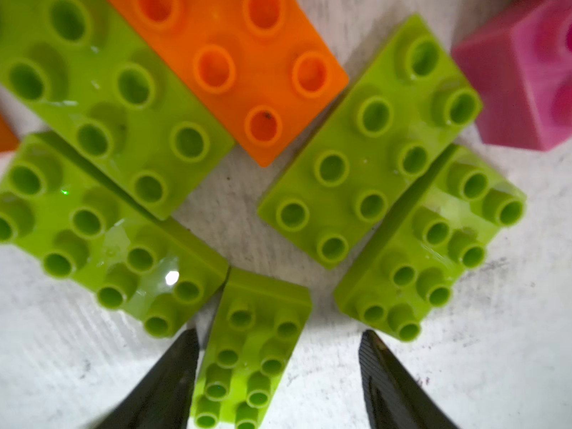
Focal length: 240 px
Input: To get closer to the pink brick at (537, 61), which way should the gripper slide sideways in the camera's view, right or left?
Output: right
Input: If you cut the photo vertically between the green brick at (58, 210) and the pink brick at (537, 61), would the pink brick at (537, 61) be on the right-hand piece?
Output: yes
Input: If x increases rightward in the image, is the image x of the lime-green studded plastic brick at (413, 102) minus the image x of the green brick at (58, 210) negative or positive?
Output: positive
Input: Could the gripper sweep through the whole right half of the photo and hit the lime-green studded plastic brick at (413, 102)?
Output: yes
Input: Measuring in pixels up from the bottom edge of the photo, is the pink brick at (537, 61) at a lesser height than the green brick at (58, 210)?
Output: no
